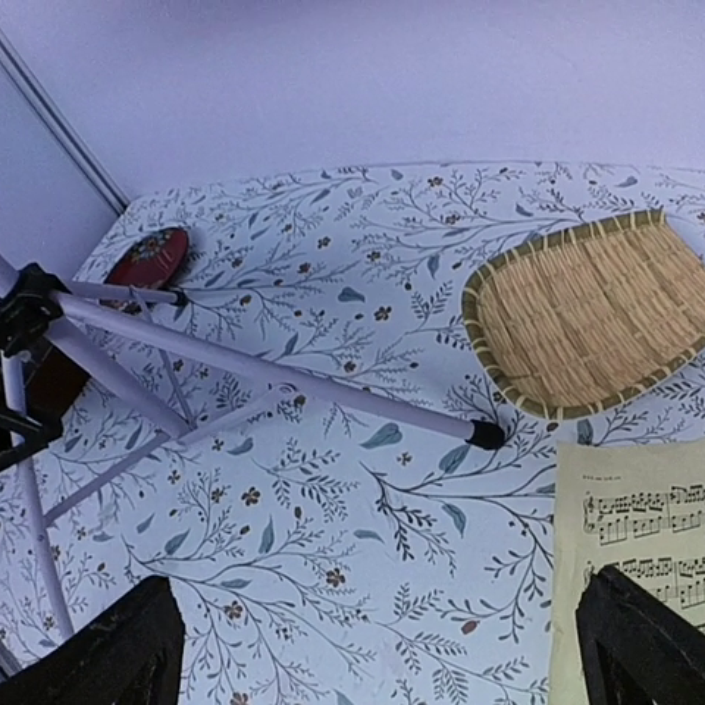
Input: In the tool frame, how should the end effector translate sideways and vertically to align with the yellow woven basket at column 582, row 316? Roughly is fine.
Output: Shift 17 cm right and 5 cm down.
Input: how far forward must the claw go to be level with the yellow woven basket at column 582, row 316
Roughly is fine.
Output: The yellow woven basket at column 582, row 316: 29 cm.
